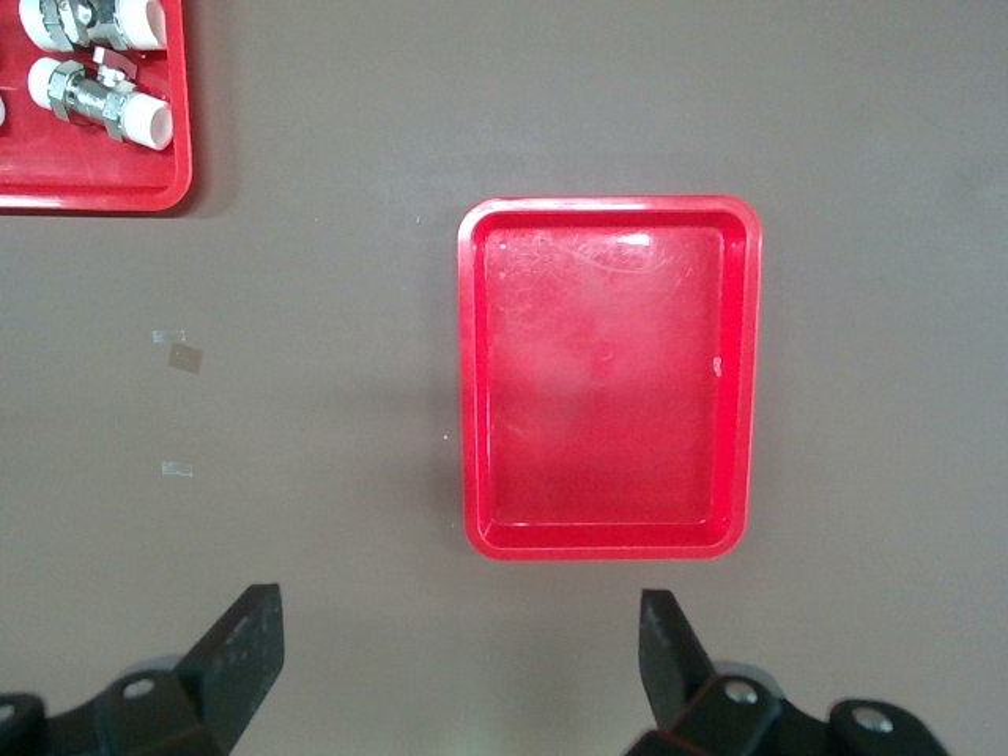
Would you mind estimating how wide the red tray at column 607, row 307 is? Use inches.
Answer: 10.3
